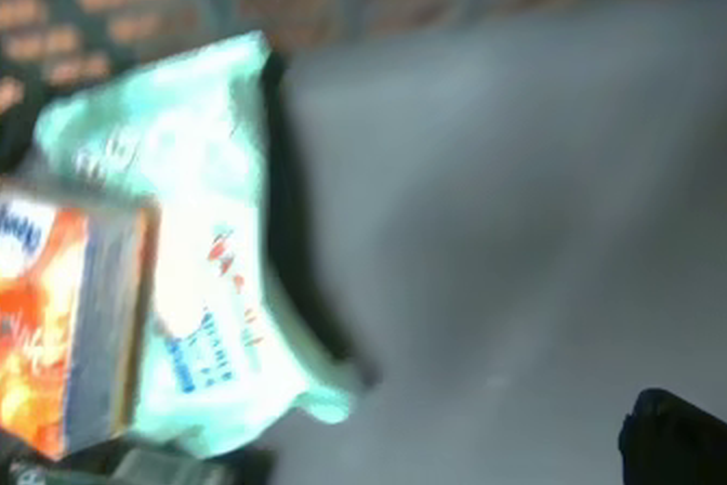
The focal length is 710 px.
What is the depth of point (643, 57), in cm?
22.7
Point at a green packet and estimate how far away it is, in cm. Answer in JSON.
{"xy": [156, 137], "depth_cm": 21.7}
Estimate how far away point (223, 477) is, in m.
0.215
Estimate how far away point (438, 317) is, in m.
0.231
